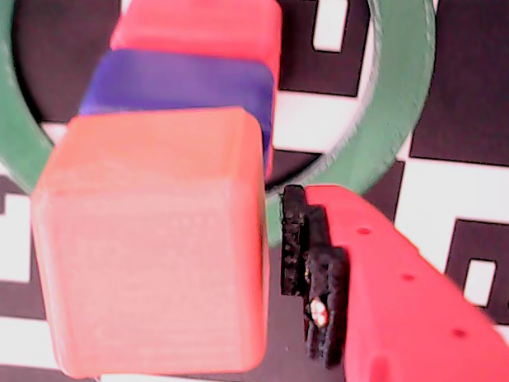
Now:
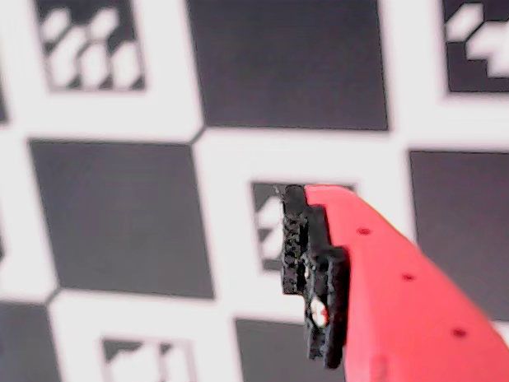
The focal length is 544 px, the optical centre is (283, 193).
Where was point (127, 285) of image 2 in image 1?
out of view
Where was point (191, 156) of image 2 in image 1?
out of view
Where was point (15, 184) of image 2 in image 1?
out of view
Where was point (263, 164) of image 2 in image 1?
out of view
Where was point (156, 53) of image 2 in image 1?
out of view
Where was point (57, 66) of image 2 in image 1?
out of view
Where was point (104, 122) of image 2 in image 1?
out of view
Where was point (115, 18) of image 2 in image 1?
out of view
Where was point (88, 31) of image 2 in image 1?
out of view
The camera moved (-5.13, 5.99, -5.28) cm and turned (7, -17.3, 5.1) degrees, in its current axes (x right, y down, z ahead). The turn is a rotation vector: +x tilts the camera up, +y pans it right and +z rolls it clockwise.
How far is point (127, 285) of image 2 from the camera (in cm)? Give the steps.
Same point in image 1: out of view, so can't triangulate
Depth: about 35.8 cm
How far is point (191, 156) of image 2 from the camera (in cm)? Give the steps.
Same point in image 1: out of view, so can't triangulate
Depth: about 32.2 cm
